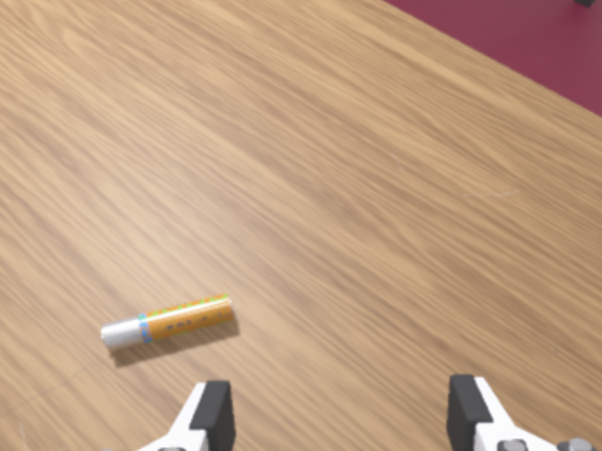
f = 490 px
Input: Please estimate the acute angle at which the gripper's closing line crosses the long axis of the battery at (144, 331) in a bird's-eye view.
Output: About 18 degrees.
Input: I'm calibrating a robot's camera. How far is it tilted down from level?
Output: About 55 degrees.
